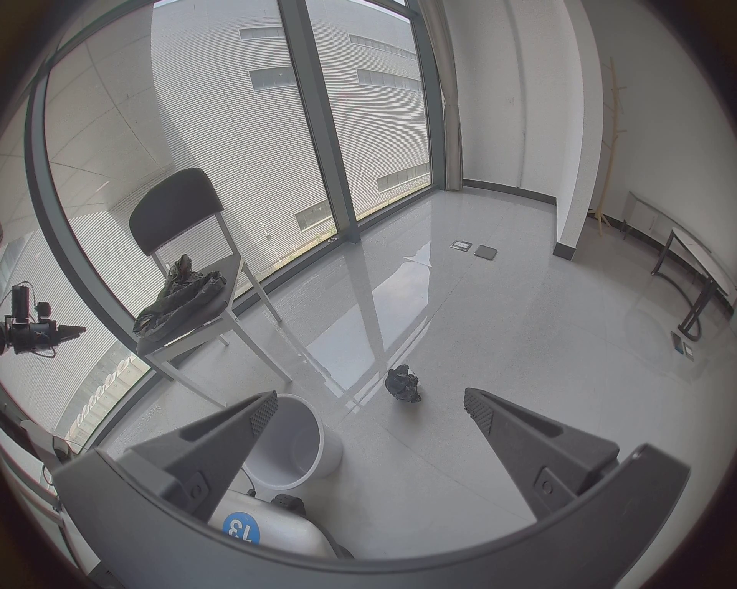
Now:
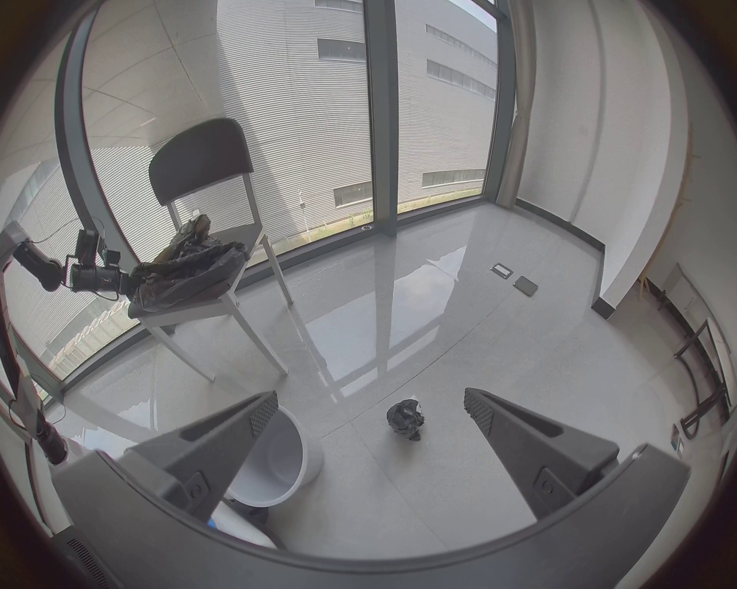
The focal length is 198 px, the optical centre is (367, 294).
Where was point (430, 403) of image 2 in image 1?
[423, 370]
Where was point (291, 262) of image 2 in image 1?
[272, 286]
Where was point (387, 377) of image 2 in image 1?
[380, 358]
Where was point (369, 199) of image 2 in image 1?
[330, 216]
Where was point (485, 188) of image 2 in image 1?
[433, 178]
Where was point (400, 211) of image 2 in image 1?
[359, 217]
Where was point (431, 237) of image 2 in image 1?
[392, 233]
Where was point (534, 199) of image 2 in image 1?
[480, 176]
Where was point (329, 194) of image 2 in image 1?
[292, 220]
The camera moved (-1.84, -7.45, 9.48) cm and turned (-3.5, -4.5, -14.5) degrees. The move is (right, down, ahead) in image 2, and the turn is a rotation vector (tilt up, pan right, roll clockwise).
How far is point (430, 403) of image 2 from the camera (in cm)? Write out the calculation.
In image 1: (423, 370)
Lens distortion: too large to triangulate
Depth by eye ≈ 58.3 cm
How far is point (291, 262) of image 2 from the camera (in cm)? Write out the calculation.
In image 1: (272, 286)
Lens distortion: small
Corrected for the turn = (272, 286) rotated by (3.5, 4.5, 14.5) degrees = (296, 253)
Parallax in y = 253 − 262 = -9 px, too small to triangulate
Depth by eye ≈ 111.6 cm
